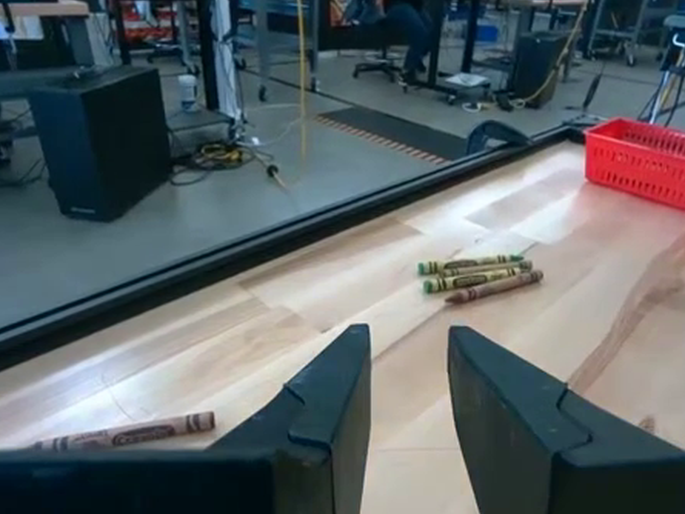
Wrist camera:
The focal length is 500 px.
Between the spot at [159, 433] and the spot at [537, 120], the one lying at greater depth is the spot at [537, 120].
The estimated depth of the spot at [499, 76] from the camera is 14.1 ft.
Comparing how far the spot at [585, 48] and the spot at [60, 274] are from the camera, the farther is the spot at [585, 48].
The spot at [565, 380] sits 1.0 ft from the camera.
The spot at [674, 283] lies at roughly 1.3 ft from the camera.
